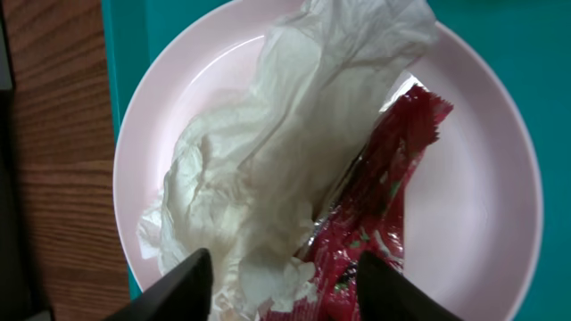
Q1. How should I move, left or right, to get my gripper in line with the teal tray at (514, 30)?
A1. Looks like right.

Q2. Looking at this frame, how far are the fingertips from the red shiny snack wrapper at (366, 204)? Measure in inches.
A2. approx 1.5 in

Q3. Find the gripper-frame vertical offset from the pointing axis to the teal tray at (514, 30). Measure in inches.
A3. It's 2.8 in up.

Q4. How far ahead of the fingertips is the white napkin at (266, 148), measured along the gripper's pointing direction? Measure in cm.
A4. 2.2 cm.

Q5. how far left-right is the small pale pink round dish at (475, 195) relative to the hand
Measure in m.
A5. Around 0.084 m right.

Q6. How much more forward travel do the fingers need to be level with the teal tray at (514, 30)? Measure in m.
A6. Around 0.063 m to go.

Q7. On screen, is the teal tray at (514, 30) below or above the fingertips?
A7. The teal tray at (514, 30) appears above the fingertips in the photo.

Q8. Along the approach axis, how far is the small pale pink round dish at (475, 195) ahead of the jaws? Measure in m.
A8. Looks like 0.036 m.

